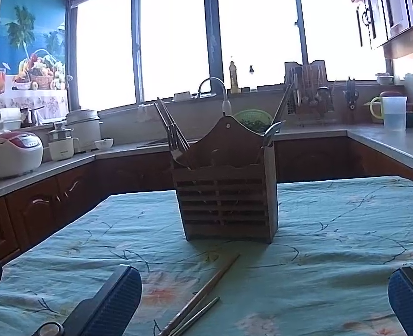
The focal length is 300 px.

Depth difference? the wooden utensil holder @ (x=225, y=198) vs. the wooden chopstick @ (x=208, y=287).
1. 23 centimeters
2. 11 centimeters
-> 2.
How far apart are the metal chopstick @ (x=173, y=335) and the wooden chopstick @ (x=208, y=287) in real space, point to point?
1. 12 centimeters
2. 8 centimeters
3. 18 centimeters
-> 2.
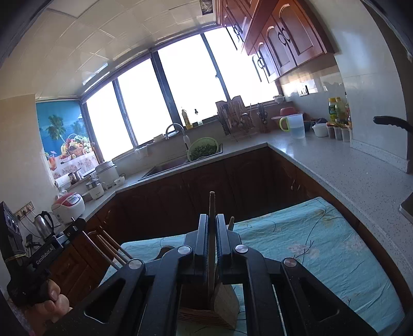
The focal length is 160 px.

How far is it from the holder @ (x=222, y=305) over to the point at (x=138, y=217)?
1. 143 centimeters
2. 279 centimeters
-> 1.
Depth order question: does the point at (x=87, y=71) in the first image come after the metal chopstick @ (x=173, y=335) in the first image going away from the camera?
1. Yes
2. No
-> 1.
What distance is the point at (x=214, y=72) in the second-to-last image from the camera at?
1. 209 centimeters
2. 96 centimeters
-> 1.
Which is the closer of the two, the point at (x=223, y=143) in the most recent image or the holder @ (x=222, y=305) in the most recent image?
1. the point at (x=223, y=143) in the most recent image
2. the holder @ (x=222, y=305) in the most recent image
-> 2.
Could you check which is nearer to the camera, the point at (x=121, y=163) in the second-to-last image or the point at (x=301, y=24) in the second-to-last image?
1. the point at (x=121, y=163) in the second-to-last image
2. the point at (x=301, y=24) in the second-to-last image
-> 1.
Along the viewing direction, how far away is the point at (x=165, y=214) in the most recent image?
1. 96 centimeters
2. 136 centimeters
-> 2.
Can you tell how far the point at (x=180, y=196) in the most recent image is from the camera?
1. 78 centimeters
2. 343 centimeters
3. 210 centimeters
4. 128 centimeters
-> 4.
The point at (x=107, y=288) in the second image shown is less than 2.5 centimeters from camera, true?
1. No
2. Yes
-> 1.
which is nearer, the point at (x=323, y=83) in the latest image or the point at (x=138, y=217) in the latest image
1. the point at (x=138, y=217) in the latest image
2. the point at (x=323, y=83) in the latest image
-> 2.
